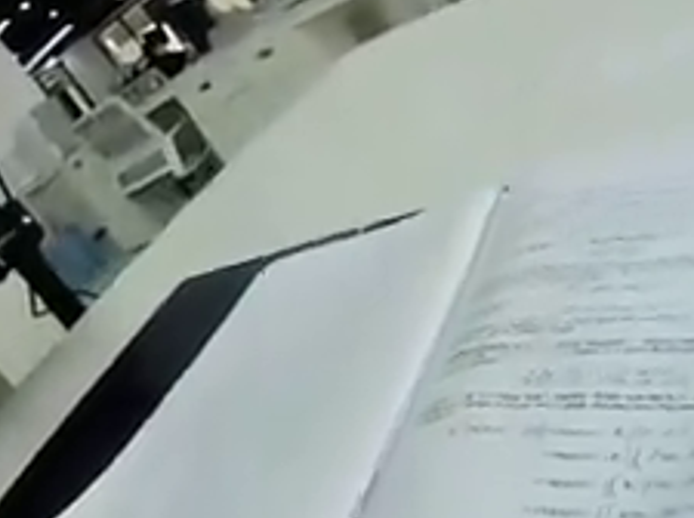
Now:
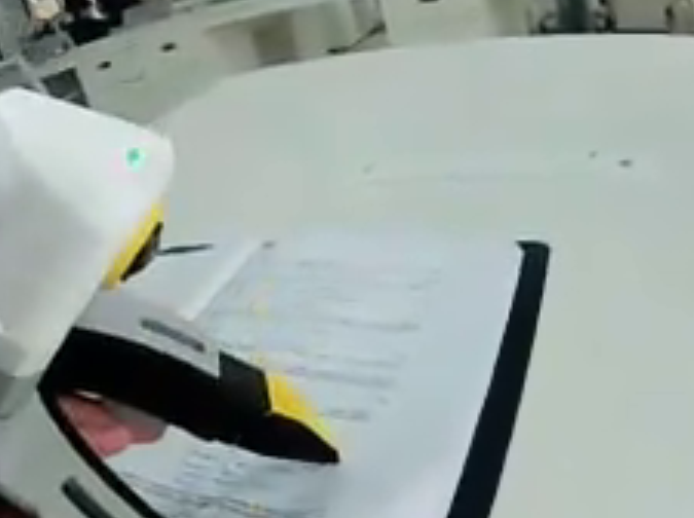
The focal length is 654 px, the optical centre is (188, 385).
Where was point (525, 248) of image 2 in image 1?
out of view
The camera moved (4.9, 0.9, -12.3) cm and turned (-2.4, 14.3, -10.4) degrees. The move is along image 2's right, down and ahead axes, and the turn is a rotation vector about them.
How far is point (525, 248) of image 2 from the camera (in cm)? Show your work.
Same point in image 1: out of view, so can't triangulate
Depth by eye ≈ 35.8 cm
